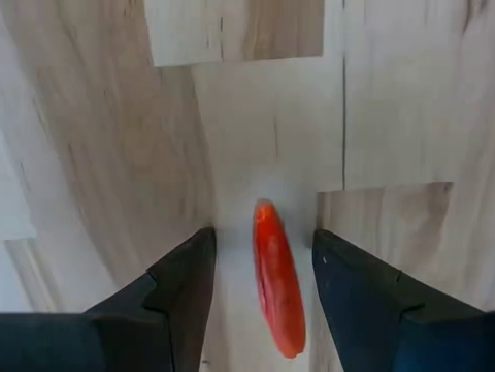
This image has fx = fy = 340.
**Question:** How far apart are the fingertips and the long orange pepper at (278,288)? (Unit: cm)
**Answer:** 1.4 centimetres

